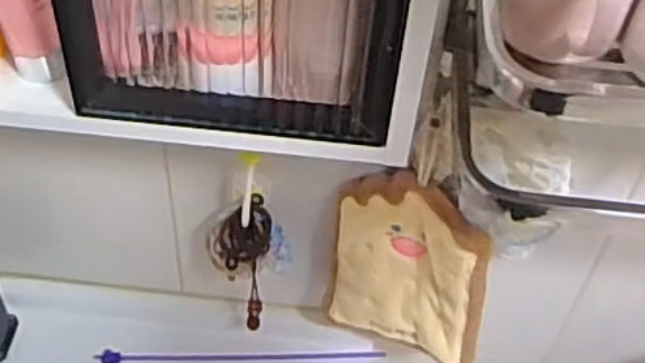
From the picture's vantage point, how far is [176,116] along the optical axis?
524 millimetres

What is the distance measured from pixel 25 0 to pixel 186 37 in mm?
105

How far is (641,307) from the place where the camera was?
0.90 meters

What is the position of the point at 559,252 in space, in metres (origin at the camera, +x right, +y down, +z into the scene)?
(0.262, 0.079, 0.923)

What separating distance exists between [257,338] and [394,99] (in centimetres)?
42.4

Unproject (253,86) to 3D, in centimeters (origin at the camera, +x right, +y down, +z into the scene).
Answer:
(-4.2, -5.8, 50.3)

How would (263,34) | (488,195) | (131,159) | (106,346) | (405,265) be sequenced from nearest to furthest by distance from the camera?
(263,34)
(488,195)
(405,265)
(106,346)
(131,159)

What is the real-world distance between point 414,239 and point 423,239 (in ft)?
0.04

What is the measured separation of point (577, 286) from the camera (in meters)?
0.91

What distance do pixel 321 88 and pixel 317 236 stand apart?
0.30m

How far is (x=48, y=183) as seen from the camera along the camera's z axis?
38.92 inches

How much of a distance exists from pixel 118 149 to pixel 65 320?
0.890 ft

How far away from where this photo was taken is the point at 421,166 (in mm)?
655

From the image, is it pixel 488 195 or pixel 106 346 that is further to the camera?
pixel 106 346

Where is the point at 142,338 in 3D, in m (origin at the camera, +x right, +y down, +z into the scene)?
(-0.185, 0.162, 0.838)

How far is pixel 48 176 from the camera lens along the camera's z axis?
3.241 feet

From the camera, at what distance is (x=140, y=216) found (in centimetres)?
107.1

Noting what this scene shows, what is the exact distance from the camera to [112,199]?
3.439 feet

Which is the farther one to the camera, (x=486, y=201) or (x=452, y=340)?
(x=452, y=340)

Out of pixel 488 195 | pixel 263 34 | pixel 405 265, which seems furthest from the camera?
pixel 405 265

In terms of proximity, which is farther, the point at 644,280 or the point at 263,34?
the point at 644,280

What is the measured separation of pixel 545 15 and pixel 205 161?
34.6cm

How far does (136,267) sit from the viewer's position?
107.8 centimetres
